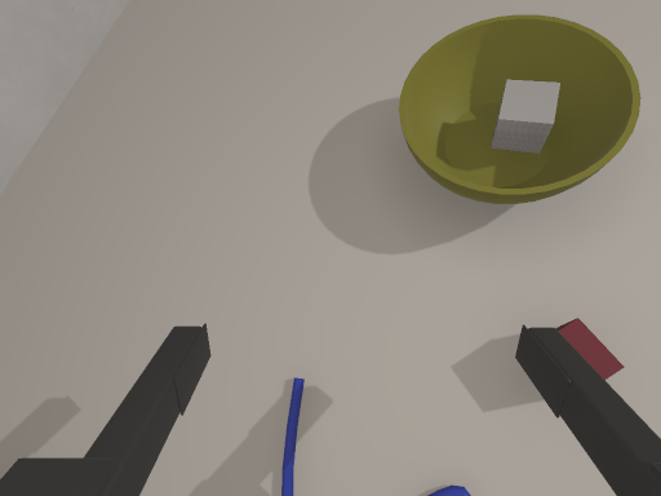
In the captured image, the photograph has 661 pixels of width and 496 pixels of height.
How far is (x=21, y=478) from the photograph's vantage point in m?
0.07

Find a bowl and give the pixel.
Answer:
(473, 92)

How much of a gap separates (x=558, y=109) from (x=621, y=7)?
95 mm

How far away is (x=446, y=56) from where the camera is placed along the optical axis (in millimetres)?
211

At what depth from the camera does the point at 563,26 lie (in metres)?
0.19

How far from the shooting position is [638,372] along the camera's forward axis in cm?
16.8

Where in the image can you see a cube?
[526,115]

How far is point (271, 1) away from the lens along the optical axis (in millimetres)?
316

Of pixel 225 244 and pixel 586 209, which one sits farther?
pixel 225 244

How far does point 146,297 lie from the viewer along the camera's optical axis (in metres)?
0.24

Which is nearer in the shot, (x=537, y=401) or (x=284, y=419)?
(x=537, y=401)

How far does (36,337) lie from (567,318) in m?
0.33

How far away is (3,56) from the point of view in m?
0.41

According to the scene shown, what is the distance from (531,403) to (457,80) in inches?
7.12

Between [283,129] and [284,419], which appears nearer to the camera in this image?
[284,419]

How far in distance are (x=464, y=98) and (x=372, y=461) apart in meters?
0.21

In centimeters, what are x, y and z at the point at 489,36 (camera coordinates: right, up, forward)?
(8.9, 11.8, 20.7)

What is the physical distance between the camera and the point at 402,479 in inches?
6.91

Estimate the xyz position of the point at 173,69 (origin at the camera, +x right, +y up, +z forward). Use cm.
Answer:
(-13.4, 15.3, 31.7)
